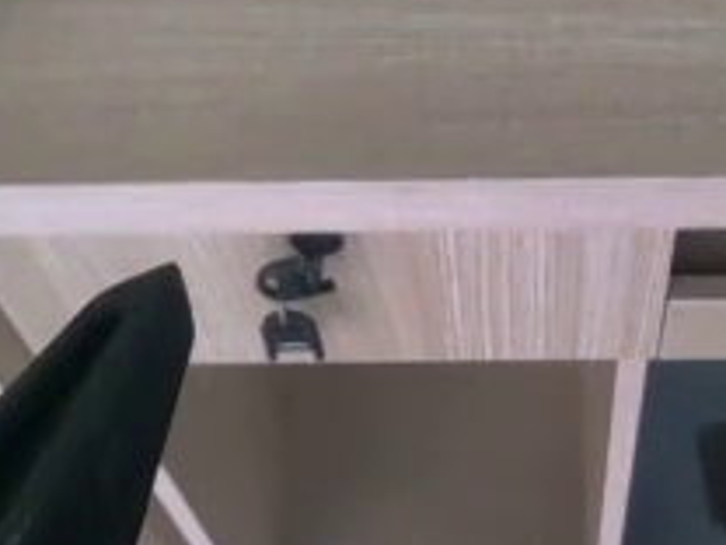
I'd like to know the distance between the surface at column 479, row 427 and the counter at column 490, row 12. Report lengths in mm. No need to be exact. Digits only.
607

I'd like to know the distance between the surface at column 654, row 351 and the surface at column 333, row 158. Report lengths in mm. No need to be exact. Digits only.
194

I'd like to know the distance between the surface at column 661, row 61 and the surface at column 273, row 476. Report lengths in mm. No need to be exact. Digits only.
618

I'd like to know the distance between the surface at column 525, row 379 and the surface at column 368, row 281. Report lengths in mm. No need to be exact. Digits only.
579

